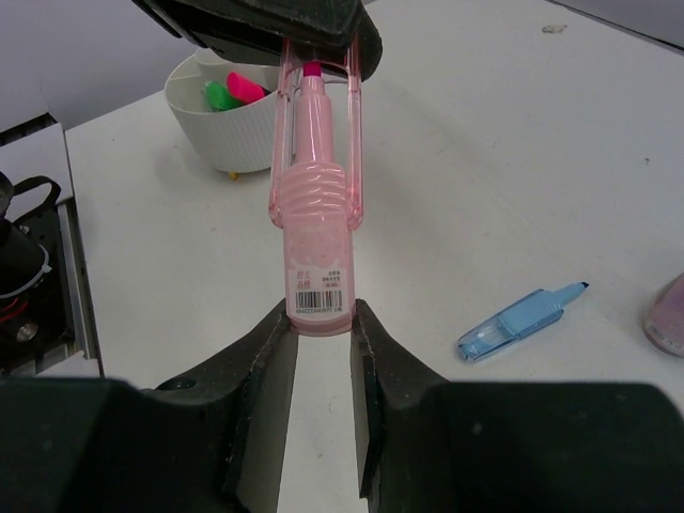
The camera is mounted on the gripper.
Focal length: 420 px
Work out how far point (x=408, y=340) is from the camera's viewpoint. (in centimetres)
33.0 cm
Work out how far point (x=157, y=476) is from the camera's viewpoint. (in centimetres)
4.6 cm
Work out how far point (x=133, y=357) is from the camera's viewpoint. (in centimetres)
36.2 cm
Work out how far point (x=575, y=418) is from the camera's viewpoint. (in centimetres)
3.2 cm
